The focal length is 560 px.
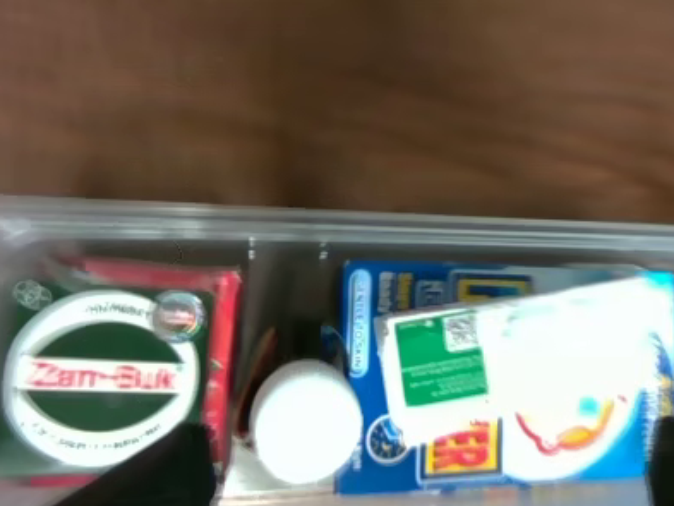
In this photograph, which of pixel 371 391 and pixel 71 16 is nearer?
pixel 371 391

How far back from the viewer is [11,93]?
0.258 m

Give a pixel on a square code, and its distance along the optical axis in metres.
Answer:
[460, 331], 0.216 metres

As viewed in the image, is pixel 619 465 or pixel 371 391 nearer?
pixel 371 391

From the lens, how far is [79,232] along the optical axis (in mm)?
164

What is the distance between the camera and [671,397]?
0.865 feet

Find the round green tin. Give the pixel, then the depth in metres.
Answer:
[102,378], 0.194 metres

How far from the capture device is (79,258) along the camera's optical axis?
8.23 inches

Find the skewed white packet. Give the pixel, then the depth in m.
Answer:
(554, 354), 0.221 m

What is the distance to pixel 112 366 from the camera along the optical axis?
0.195 metres

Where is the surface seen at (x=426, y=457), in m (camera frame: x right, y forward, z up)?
(0.040, 0.245, -0.091)

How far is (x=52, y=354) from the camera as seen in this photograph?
0.193 m

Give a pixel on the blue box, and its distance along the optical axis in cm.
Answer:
(366,313), 24.1 cm

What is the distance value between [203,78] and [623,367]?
231 millimetres

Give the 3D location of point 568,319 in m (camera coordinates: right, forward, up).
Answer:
(0.097, 0.223, -0.028)

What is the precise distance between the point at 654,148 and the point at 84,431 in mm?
306

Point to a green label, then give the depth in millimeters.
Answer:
[429, 369], 216 millimeters

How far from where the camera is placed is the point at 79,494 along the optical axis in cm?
7.4

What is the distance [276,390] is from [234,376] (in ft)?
0.286

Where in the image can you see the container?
[379,223]

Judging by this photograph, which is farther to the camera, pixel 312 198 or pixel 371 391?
pixel 312 198

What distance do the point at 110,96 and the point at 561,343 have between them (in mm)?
224

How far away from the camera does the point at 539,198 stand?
0.942 feet
